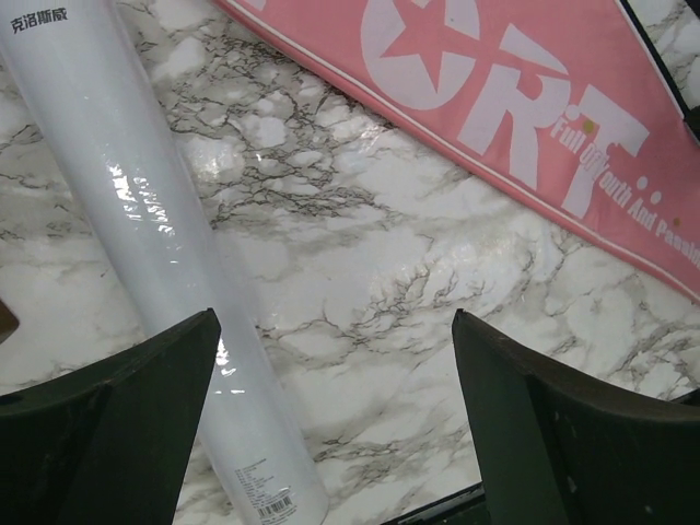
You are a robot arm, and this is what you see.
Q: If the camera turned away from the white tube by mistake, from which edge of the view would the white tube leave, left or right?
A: left
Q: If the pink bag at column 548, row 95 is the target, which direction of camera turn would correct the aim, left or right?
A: right
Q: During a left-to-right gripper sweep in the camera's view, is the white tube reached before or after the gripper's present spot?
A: before
